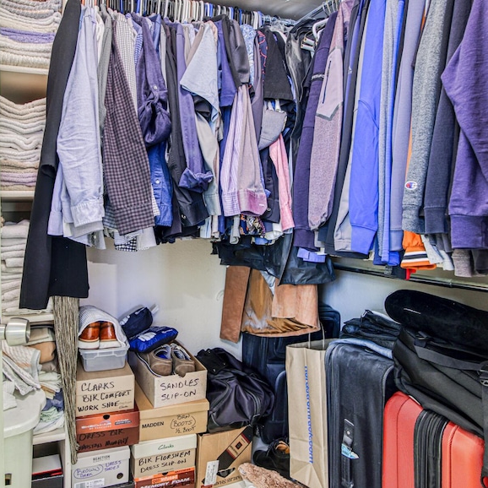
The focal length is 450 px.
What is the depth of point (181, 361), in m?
1.92
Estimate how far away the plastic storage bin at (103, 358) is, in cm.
183.0
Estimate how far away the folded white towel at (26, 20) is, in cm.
158.8
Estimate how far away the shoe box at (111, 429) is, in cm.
176.3
